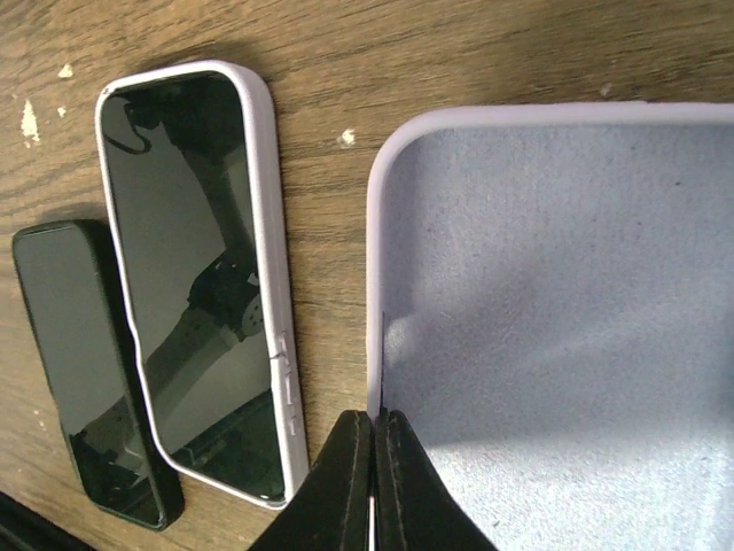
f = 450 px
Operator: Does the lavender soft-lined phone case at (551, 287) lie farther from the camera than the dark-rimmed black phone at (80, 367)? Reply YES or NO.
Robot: NO.
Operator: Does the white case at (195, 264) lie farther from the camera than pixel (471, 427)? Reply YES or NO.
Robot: YES.
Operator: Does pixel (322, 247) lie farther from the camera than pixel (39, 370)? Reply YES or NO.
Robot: NO.
